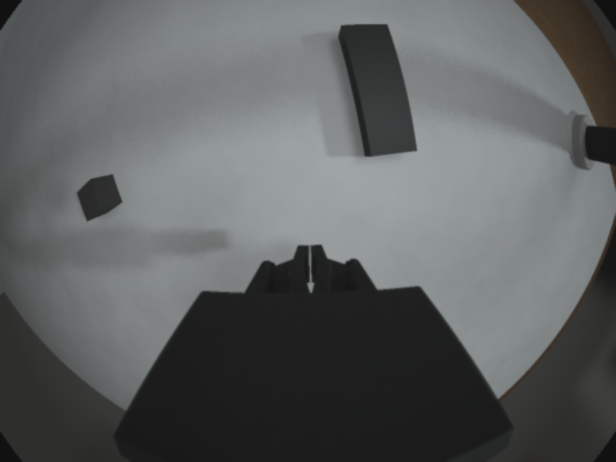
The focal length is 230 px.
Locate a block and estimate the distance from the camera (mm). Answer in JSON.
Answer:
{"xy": [377, 89], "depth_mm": 141}

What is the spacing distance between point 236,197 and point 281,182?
1.64 inches

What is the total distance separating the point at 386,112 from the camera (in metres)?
0.147

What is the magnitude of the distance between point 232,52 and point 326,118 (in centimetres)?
10.4

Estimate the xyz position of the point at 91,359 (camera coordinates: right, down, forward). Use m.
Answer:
(-0.505, 0.300, 0.299)

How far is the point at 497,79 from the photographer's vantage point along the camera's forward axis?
0.472 feet

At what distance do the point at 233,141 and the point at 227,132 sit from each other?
0.010 meters

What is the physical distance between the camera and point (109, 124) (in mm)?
159

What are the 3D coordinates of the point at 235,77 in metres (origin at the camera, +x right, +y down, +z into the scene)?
(-0.061, -0.128, 0.155)

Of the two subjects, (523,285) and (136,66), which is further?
(523,285)

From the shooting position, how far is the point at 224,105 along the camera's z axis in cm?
16.2

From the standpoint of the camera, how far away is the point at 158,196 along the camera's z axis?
0.187 m

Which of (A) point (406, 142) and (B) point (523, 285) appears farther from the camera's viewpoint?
(B) point (523, 285)

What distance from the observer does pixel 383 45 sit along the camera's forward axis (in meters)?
0.129

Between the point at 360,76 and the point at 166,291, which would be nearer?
the point at 360,76

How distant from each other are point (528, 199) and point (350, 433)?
0.316m

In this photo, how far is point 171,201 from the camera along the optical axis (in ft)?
0.618

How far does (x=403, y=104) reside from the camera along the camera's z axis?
0.144m
